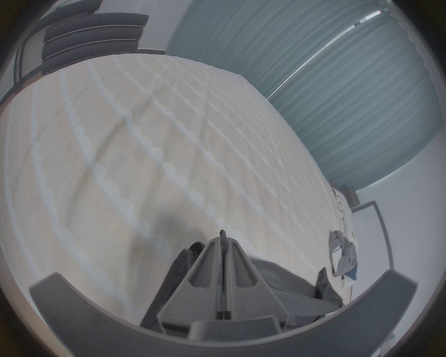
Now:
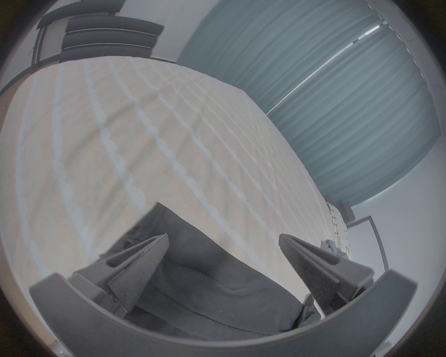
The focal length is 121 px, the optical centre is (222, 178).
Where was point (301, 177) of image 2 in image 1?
[308, 167]
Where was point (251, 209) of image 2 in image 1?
[270, 221]
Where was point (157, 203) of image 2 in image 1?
[184, 250]
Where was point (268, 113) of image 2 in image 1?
[269, 97]
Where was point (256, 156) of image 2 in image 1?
[268, 156]
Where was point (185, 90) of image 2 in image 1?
[183, 87]
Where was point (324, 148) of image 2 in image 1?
[328, 132]
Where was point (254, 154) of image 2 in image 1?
[265, 155]
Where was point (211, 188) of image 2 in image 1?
[231, 211]
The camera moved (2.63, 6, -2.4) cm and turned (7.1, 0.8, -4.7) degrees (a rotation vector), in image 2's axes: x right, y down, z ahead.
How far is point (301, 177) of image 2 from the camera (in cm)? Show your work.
Same point in image 1: (308, 167)
Lens distortion: too large to triangulate
Depth ≈ 66.7 cm
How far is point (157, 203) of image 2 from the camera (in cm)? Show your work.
Same point in image 1: (184, 250)
Lens distortion: too large to triangulate
Depth ≈ 13.2 cm
